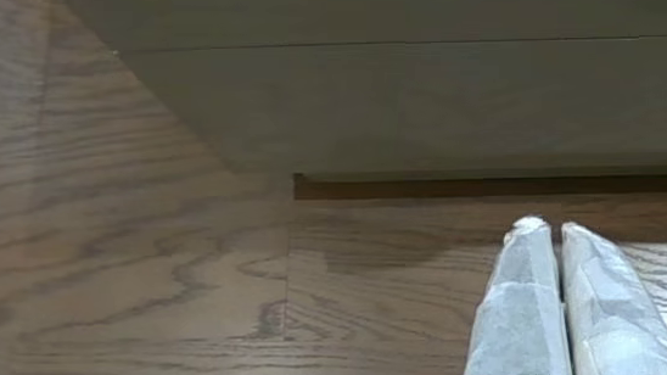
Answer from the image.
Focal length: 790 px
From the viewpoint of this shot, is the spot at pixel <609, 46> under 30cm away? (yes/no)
no

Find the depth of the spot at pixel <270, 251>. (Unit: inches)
36.7in

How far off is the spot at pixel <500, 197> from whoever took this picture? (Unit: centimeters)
89.7cm

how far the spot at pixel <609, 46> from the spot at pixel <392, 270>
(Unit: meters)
0.391m

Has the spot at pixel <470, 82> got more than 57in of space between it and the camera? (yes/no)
no

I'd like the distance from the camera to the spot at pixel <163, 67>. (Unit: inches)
26.2in

